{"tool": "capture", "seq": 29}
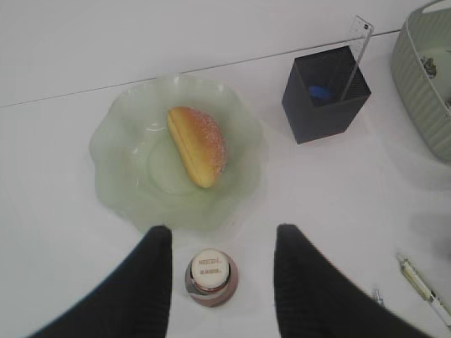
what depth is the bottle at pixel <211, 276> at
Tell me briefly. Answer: About 35.4 centimetres from the camera.
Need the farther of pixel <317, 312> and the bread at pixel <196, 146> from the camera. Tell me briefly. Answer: The more distant is the bread at pixel <196, 146>.
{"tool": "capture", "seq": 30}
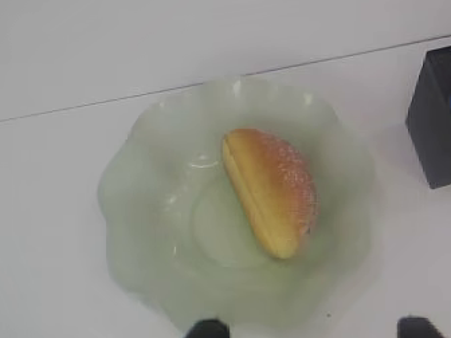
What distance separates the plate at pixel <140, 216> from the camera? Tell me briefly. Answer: I'd say 53.7 centimetres.
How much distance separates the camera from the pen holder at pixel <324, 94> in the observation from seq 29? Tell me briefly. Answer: I'd estimate 55.2 centimetres.
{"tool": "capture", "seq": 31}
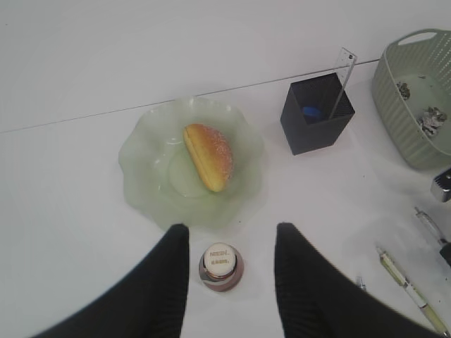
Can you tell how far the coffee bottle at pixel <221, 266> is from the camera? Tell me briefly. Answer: Looks like 35.0 centimetres.
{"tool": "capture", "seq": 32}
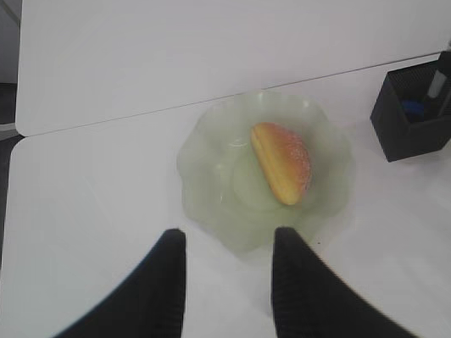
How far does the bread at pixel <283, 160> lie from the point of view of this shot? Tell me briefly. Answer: The depth is 51.6 centimetres.
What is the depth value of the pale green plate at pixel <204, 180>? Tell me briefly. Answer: About 55.1 centimetres.
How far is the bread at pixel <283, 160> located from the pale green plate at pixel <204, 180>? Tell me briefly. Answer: Estimated: 10.9 centimetres.
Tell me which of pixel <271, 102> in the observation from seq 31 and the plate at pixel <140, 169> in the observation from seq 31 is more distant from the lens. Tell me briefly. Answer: Pixel <271, 102> in the observation from seq 31 is farther.
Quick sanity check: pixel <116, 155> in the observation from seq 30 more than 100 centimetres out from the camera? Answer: nope
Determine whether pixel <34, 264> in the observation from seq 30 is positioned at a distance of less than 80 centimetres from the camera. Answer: yep
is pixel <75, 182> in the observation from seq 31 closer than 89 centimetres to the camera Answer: yep
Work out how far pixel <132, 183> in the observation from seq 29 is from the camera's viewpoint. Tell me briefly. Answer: Looks like 53.1 centimetres.
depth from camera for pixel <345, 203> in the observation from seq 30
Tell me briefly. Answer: Estimated at 52.4 centimetres.
